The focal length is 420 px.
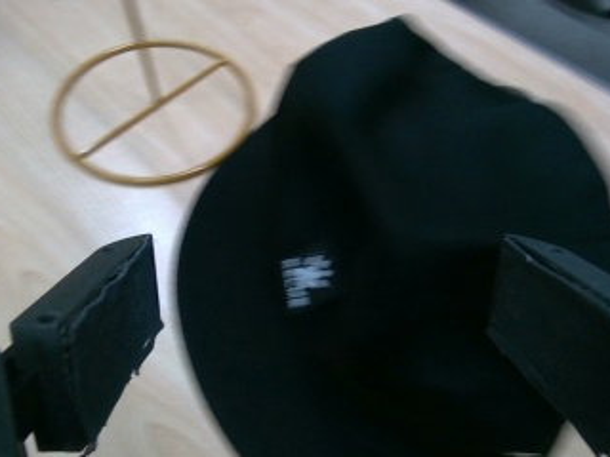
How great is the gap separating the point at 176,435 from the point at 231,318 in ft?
0.230

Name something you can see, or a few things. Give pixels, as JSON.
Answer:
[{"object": "black hat", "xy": [418, 191]}, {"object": "small white label", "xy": [309, 278]}]

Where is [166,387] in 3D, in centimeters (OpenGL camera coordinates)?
(-7.9, -9.1, -23.4)

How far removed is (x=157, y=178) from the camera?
0.298m

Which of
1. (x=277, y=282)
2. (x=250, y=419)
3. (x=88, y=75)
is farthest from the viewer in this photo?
(x=88, y=75)

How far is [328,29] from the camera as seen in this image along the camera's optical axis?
0.411 metres

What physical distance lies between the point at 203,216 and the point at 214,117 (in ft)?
0.319

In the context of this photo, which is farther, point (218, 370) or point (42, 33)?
point (42, 33)

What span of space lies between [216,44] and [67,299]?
370mm

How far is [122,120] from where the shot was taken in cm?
32.7

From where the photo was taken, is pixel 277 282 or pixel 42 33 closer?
pixel 277 282

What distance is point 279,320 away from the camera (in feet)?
0.846

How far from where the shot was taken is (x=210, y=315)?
10.04 inches

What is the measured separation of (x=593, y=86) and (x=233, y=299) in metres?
0.396

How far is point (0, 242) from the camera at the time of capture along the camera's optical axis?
0.266 m

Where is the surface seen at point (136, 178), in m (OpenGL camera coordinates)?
(-0.123, 0.037, -0.297)

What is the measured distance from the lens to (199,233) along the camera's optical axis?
0.280 meters

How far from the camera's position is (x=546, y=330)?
0.255ft
